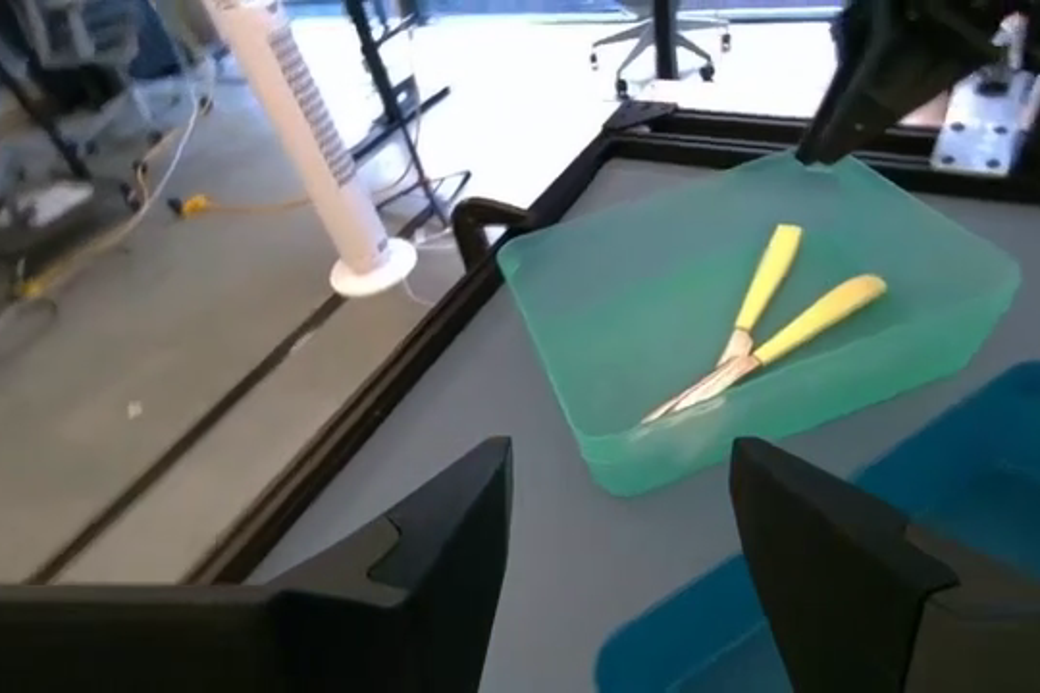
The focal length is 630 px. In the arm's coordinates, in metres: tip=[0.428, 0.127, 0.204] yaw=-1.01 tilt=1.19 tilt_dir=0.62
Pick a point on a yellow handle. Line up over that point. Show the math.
Yellow handle: at (854, 295)
Going straight down, the gripper lands: below the image
Offset right in the image ~ 0.147 m
Offset up in the image ~ 0.244 m
Image right, in the arm's axes = (cos(yaw), sin(yaw)) = (cos(-1.01), sin(-1.01)) = (0.532, -0.847)
Image up, in the arm's axes = (-sin(yaw), cos(yaw)) = (0.847, 0.532)
Move = offset right * image right + offset up * image up = 0.147 * (0.532, -0.847) + 0.244 * (0.847, 0.532) = (0.285, 0.005) m
Goal = tip + move = (0.428, 0.127) + (0.285, 0.005) = (0.713, 0.132) m
Distance to move = sqrt(0.285**2 + 0.005**2) = 0.285 m
Lined up before moving (within 0.02 m)? 0.285 >= 0.02, so no
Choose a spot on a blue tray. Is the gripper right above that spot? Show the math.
Blue tray: at (1033, 472)
Going straight down, the gripper lands: below the image
Offset right in the image ~ 0.193 m
Offset up in the image ~ 0.118 m
Image right, in the arm's axes = (cos(yaw), sin(yaw)) = (cos(-1.01), sin(-1.01)) = (0.532, -0.847)
Image up, in the arm's axes = (-sin(yaw), cos(yaw)) = (0.847, 0.532)
Move = offset right * image right + offset up * image up = 0.193 * (0.532, -0.847) + 0.118 * (0.847, 0.532) = (0.203, -0.101) m
Goal = tip + move = (0.428, 0.127) + (0.203, -0.101) = (0.631, 0.026) m
Distance to move = sqrt(0.203**2 + (-0.101)**2) = 0.227 m
Lined up (within 0.02 m)? 0.227 >= 0.02, so no
